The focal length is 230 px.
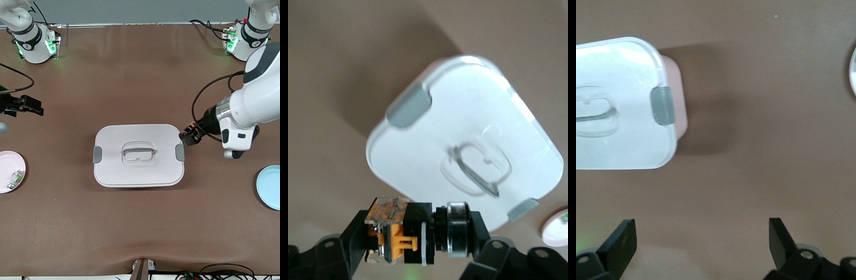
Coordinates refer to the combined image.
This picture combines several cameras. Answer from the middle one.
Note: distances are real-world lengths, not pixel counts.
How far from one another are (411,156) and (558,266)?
0.263 metres

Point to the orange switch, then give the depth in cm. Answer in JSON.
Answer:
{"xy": [411, 232], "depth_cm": 13.0}

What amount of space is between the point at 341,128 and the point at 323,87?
0.088m

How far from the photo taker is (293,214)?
56.1cm

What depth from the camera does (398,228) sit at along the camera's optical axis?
13.2cm

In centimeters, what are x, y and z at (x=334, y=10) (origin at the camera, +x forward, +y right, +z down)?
(36.5, -15.0, -20.7)

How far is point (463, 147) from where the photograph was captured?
351mm

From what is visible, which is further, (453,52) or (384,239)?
(453,52)

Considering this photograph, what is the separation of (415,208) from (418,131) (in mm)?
189

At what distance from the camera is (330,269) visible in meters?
0.086

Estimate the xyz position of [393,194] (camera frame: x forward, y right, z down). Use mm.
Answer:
(573, -88, 138)

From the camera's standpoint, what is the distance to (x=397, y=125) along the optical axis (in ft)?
1.020

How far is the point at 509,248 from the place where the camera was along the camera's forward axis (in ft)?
0.354

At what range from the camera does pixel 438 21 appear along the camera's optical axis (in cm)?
39.3

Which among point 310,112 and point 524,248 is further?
point 524,248

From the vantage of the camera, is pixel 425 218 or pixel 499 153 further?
pixel 499 153

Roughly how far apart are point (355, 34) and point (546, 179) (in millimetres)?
424

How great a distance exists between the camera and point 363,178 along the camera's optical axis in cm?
53.6
